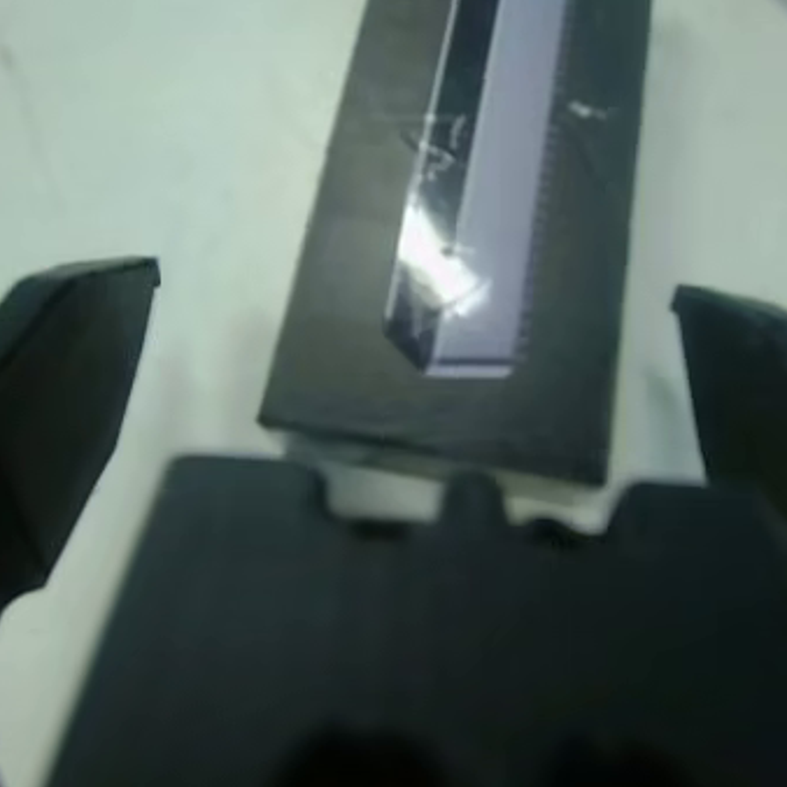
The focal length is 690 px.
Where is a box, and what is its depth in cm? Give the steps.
Position in the image: (450, 327)
Edge pixels: (324, 171), (630, 203)
Span in pixels = sqrt((630 - 324)**2 + (203 - 171)**2) = 308 px
Real span ~ 5.2 cm
Distance = focal length * real span / span in pixels = 690 * 5.2 / 308 = 11.6 cm
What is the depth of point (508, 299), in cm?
10.9
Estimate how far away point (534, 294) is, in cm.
10.9
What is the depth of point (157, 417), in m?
0.127
